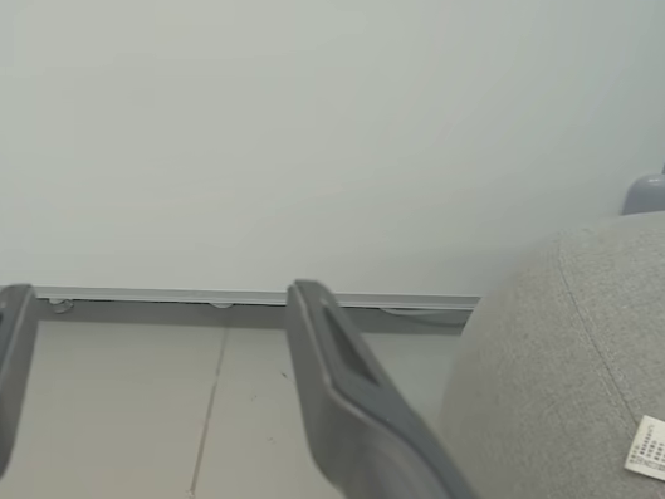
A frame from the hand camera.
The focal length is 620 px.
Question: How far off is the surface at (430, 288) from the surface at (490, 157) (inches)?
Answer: About 7.2 inches

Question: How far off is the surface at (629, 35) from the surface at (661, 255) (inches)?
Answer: About 12.9 inches

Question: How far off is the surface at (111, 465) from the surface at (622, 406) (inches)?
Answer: About 20.9 inches

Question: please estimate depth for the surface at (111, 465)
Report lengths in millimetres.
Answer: About 669 millimetres

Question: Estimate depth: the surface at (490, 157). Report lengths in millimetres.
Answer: About 730 millimetres

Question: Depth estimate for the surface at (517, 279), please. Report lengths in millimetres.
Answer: About 474 millimetres

